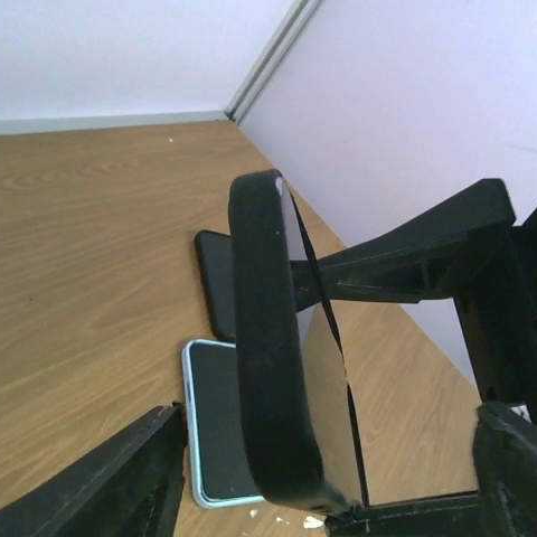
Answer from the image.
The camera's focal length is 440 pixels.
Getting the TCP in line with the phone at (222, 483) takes 8.5 cm to the left and 23.9 cm down.
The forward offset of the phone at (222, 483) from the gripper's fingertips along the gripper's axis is 17.8 cm.
